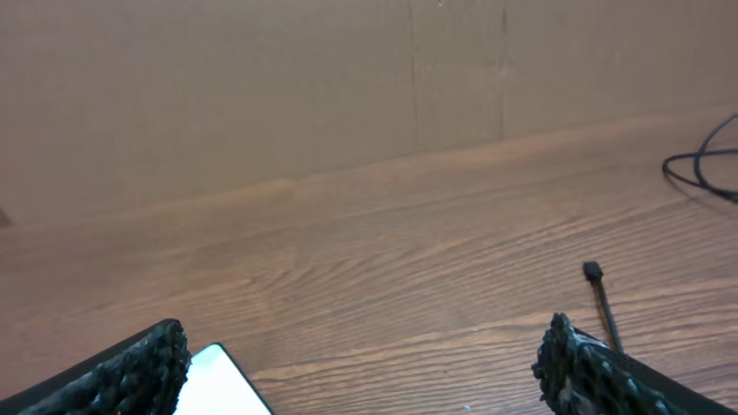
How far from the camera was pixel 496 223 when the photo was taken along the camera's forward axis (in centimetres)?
43.1

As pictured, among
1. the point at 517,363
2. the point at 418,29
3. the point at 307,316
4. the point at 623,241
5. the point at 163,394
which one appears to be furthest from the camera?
the point at 418,29

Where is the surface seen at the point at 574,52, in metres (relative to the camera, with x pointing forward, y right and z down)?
(0.594, 0.328, -0.250)

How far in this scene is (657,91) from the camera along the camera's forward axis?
644 mm

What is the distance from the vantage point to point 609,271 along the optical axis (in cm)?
34.0

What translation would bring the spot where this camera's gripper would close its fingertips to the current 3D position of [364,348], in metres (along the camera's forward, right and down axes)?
(0.205, -0.003, 0.079)

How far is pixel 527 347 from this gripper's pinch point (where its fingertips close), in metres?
0.23

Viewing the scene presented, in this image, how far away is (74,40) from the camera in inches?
19.36

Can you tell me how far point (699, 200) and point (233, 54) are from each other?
2.007 ft

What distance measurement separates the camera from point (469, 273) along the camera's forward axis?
1.189ft

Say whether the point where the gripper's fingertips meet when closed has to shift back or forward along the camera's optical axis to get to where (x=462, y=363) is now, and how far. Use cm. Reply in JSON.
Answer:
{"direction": "forward", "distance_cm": 18.3}

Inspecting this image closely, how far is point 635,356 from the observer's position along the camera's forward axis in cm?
26.4

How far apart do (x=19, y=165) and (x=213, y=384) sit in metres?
0.53

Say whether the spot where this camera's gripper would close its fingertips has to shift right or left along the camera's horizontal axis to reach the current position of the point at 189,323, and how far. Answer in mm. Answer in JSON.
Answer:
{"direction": "left", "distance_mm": 169}

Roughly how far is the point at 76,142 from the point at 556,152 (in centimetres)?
71.9

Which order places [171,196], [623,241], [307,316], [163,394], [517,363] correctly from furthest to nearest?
[171,196]
[623,241]
[307,316]
[517,363]
[163,394]

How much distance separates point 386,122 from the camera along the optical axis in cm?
60.3

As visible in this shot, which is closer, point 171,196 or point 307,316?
point 307,316

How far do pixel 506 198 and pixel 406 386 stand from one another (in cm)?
28.9

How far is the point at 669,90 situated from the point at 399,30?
1.616 feet

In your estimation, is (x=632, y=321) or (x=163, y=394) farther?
(x=632, y=321)

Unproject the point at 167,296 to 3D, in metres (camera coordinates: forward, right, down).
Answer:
(0.390, -0.212, 0.093)

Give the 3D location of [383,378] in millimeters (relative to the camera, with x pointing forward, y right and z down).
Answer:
(276, 10, 126)

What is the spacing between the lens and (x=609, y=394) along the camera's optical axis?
0.07 metres

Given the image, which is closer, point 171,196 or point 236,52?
point 236,52

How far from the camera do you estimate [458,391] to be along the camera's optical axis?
0.26 m

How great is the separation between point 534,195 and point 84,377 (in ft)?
1.58
